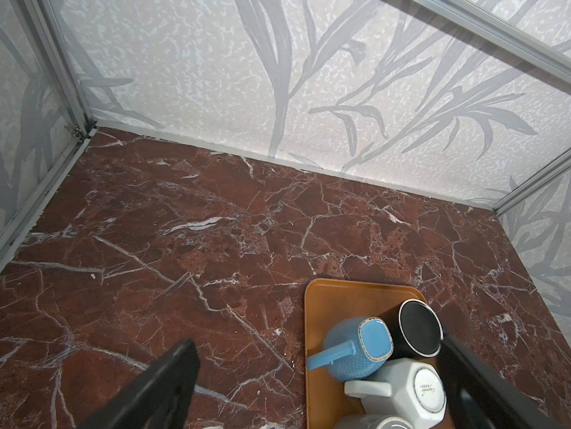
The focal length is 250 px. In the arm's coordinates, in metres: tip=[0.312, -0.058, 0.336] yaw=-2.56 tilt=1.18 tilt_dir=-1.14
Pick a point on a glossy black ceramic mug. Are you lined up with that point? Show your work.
Glossy black ceramic mug: pixel (411, 319)
Where the gripper would land if lowered straight down: (231, 409)
Gap right in the image ≈ 0.243 m
Gap up in the image ≈ 0.104 m
Image right, in the arm's axes = (cos(yaw), sin(yaw)) = (cos(-2.56), sin(-2.56)) = (-0.836, -0.549)
Image up, in the arm's axes = (-sin(yaw), cos(yaw)) = (0.549, -0.836)
Move = gap right × image right + gap up × image up = 0.243 × (-0.836, -0.549) + 0.104 × (0.549, -0.836) = (-0.146, -0.220) m
Goal = tip + move = (0.312, -0.058) + (-0.146, -0.220) = (0.166, -0.278) m
Distance to move = √((-0.146)² + (-0.220)²) = 0.264 m
Lined up (within 0.02 m)? 0.264 ≥ 0.02, so no
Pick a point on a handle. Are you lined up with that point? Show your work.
Handle: pixel (323, 359)
Where the gripper would land if lowered straight down: (231, 409)
Gap right in the image ≈ 0.107 m
Gap up in the image ≈ 0.050 m
Image right, in the arm's axes = (cos(yaw), sin(yaw)) = (cos(-2.56), sin(-2.56)) = (-0.836, -0.549)
Image up, in the arm's axes = (-sin(yaw), cos(yaw)) = (0.549, -0.836)
Move = gap right × image right + gap up × image up = 0.107 × (-0.836, -0.549) + 0.050 × (0.549, -0.836) = (-0.062, -0.101) m
Goal = tip + move = (0.312, -0.058) + (-0.062, -0.101) = (0.250, -0.159) m
Distance to move = √((-0.062)² + (-0.101)²) = 0.119 m
Lined up (within 0.02 m)? 0.119 ≥ 0.02, so no
